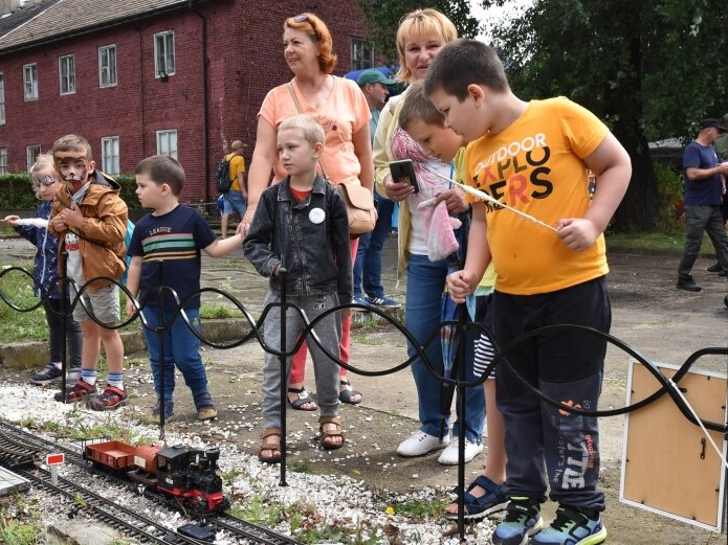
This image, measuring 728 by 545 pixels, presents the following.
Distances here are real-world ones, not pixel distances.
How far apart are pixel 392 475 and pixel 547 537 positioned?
107 cm

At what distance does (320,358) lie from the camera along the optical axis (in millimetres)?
4141

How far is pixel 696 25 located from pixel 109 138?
67.7 feet

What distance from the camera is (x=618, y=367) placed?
576 centimetres

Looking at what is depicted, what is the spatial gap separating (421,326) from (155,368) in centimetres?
180

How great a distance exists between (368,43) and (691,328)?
570 inches

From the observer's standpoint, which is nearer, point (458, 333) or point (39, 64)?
point (458, 333)

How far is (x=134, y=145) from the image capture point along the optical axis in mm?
27651

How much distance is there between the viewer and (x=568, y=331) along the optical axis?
266cm

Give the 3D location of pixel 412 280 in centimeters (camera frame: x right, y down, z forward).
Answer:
(23, 4, 384)

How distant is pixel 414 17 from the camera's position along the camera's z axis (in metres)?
3.89

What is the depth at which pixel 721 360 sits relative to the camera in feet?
19.0

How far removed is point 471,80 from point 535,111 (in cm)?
24

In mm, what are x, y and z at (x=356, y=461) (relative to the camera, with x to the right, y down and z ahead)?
(-35, 911, 3934)

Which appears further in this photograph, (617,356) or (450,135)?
(617,356)

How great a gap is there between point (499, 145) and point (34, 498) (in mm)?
2433

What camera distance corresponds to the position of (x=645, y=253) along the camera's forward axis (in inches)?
585

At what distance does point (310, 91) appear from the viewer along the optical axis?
4457mm

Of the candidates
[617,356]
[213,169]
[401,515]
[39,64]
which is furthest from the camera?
[39,64]

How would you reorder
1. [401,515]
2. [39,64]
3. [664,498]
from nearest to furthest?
[664,498], [401,515], [39,64]

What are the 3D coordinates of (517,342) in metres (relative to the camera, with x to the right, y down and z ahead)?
(0.50, 0.23, 2.66)

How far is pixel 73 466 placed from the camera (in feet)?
12.8

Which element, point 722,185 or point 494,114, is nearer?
point 494,114
